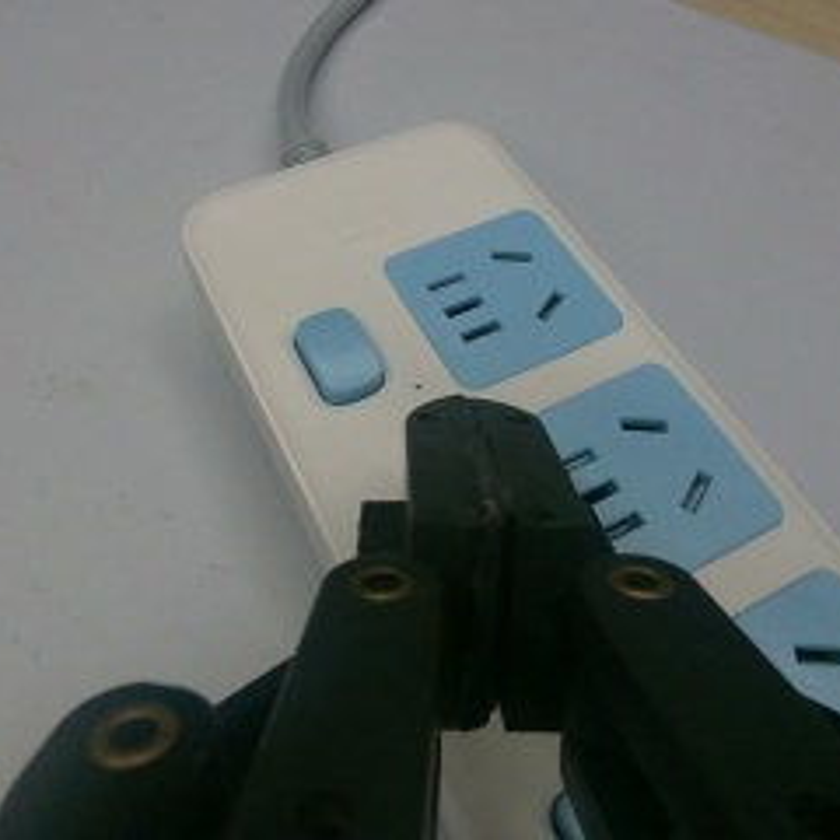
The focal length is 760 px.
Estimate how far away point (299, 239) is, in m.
0.146
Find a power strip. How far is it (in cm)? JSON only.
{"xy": [404, 288], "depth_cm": 13.9}
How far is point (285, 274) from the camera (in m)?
0.141
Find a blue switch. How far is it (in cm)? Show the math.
Pixel: (334, 341)
Endpoints: (310, 370), (370, 340)
Apparent size = sqrt((370 - 310)^2 + (370 - 340)^2) = 67 px
True size: about 1.1 cm
Distance = focal length * true size / apparent size = 760 * 1.1 / 67 = 12.5 cm
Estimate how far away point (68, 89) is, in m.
0.217
